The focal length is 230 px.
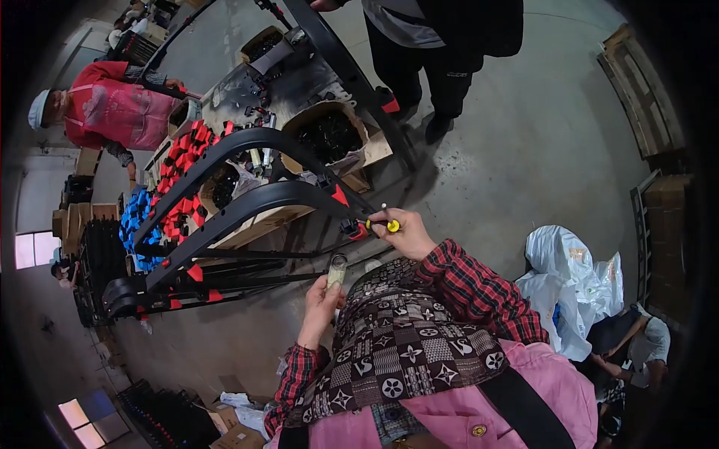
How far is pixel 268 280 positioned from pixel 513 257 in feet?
5.163

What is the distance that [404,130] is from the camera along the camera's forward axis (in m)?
1.172

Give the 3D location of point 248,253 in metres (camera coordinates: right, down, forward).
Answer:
(-0.713, 0.122, 1.541)

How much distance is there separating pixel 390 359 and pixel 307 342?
203mm

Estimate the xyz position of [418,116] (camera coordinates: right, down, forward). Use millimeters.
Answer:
(405, -688, 1149)

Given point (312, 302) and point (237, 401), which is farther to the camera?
point (237, 401)

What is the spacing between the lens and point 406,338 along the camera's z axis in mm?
230

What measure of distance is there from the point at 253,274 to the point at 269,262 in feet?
0.681

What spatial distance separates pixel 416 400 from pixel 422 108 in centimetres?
136.1

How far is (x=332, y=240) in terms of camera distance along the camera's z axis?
4.445 ft

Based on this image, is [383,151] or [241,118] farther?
[241,118]

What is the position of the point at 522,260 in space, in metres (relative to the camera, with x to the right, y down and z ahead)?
(1.028, 0.141, 1.065)

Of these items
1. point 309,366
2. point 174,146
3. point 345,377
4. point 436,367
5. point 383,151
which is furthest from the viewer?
point 174,146

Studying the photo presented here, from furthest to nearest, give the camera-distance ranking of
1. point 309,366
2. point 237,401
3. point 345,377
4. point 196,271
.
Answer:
1. point 237,401
2. point 196,271
3. point 309,366
4. point 345,377

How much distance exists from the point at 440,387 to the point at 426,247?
0.218 metres

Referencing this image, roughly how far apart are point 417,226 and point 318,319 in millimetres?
224

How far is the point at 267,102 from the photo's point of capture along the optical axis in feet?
1.860

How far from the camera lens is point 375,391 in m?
0.183

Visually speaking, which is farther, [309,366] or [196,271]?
[196,271]

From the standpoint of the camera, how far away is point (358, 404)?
17.7 centimetres

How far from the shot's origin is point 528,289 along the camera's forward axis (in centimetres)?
83.1

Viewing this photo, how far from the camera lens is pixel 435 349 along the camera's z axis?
198mm

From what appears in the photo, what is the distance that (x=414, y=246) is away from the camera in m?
0.340
